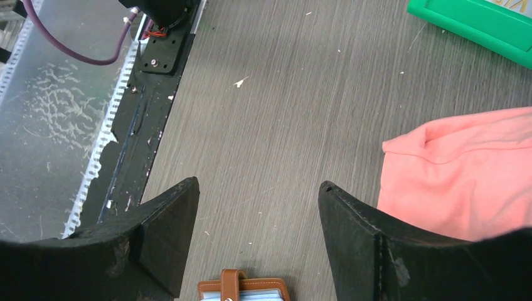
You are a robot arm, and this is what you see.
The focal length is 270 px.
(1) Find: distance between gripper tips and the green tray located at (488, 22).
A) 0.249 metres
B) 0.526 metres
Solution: A
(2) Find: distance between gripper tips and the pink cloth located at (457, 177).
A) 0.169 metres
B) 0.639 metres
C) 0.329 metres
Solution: A
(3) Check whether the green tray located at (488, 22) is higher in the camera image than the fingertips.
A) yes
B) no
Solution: A
